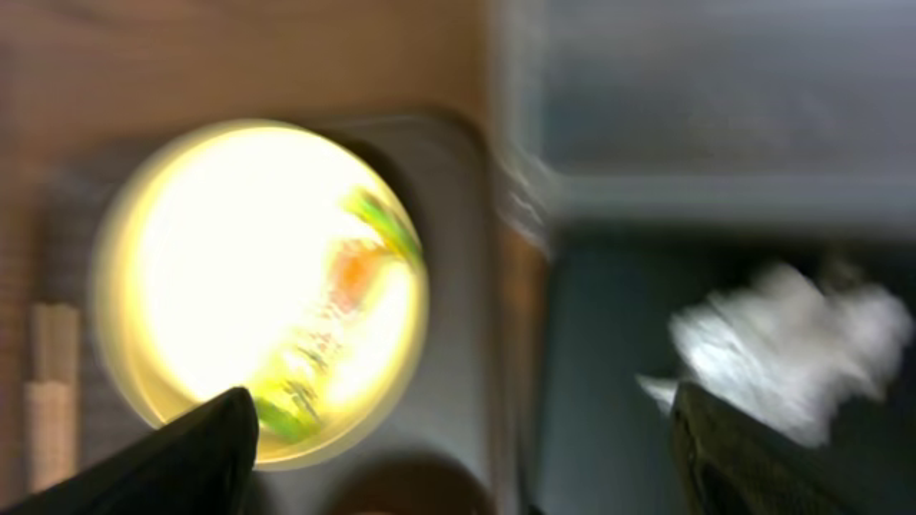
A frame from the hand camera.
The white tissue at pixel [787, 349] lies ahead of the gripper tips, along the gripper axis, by 12.0 cm.
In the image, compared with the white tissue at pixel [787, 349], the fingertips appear lower.
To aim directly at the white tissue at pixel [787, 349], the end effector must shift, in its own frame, down.
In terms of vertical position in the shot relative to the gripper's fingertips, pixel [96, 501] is further down.
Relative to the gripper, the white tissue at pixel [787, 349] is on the right.
